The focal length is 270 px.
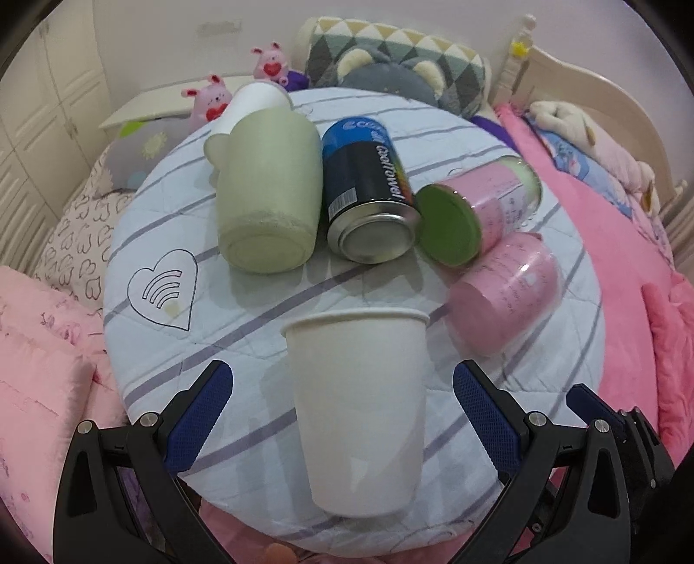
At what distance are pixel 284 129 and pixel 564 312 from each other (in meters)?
0.282

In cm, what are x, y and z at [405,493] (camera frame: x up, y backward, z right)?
(-8.9, -8.8, 2.8)

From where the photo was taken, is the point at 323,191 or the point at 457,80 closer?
the point at 323,191

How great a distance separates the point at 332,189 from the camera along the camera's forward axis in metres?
0.163

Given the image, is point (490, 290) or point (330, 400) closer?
point (330, 400)

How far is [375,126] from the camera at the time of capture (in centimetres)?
18.4

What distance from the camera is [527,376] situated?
15.6cm

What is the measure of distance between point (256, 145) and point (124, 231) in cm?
15.0

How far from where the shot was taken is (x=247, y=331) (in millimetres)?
155

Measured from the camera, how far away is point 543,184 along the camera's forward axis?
11.63 inches

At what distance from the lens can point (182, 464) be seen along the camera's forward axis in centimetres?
6.1

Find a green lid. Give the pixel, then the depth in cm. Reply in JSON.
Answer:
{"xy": [448, 225], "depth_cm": 16.9}

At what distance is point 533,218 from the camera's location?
0.245 m

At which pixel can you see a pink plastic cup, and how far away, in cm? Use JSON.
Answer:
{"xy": [505, 290], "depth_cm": 13.0}

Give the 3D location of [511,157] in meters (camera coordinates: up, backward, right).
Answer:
(0.122, -0.195, 0.162)

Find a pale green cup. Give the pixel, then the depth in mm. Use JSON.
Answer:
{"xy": [269, 191], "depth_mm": 137}

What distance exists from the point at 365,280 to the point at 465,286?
67 millimetres

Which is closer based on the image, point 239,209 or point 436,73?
point 239,209

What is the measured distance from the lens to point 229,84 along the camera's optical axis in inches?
34.50

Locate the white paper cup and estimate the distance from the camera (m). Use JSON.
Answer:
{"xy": [360, 411], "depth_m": 0.092}

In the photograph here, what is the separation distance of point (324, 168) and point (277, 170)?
45mm
